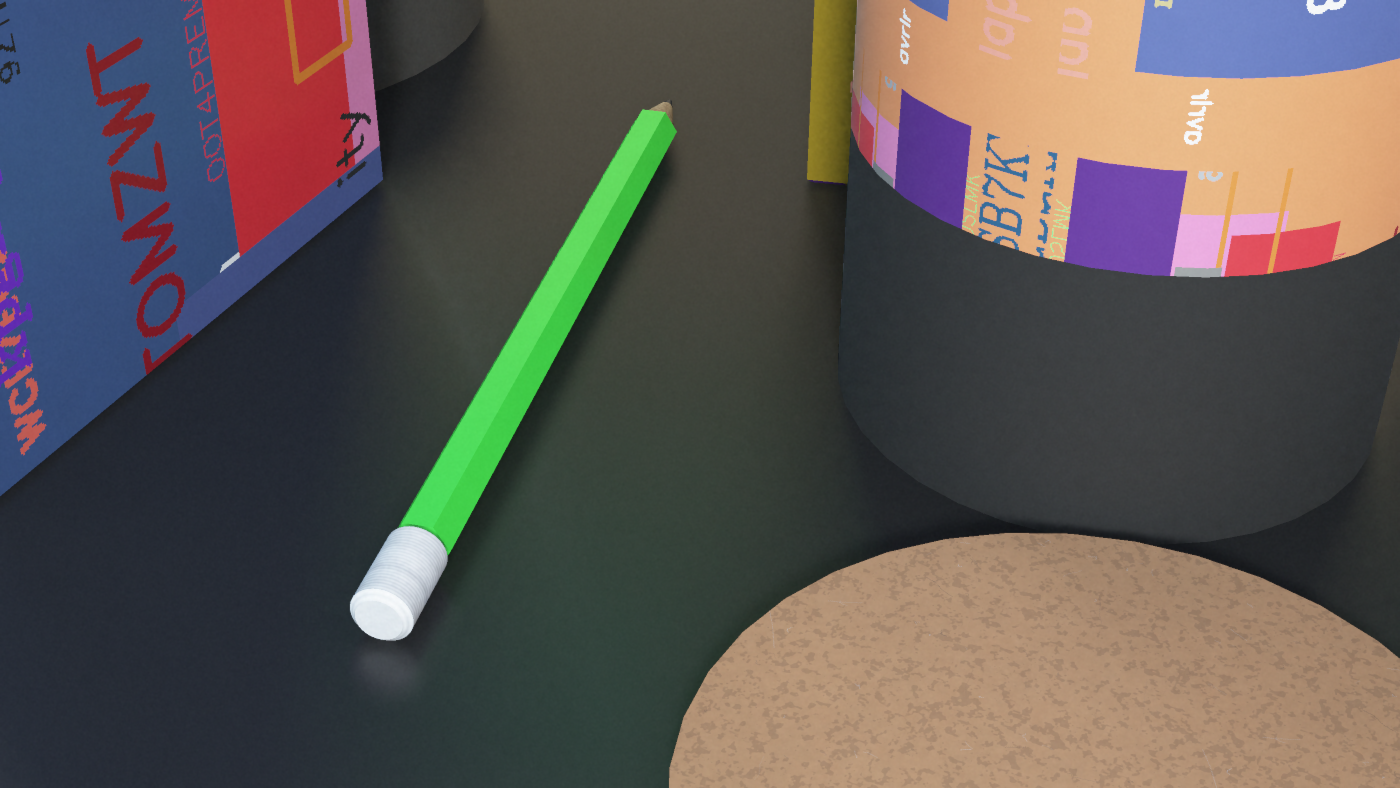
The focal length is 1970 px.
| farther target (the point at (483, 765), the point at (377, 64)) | the point at (377, 64) |
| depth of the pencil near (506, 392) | 0.265 m |
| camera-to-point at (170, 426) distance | 0.271 m |
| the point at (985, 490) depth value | 0.255 m |
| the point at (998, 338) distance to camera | 0.242 m |
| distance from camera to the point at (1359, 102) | 0.219 m |
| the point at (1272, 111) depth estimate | 0.217 m |
